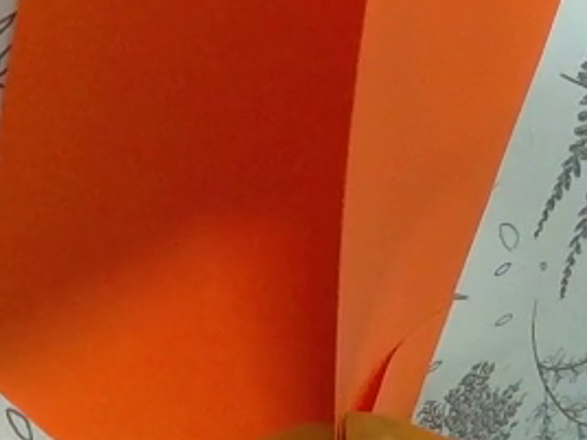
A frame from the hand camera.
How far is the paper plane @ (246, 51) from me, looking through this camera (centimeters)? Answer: 8.7 centimeters from the camera.
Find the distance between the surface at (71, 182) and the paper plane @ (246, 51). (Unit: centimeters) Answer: approx 2.5 centimeters
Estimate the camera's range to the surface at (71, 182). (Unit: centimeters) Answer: It's about 9.5 centimeters away.
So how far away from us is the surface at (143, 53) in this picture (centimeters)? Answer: That's 8.9 centimeters.
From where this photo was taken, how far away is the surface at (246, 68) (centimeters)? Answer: Estimated at 8.7 centimeters.
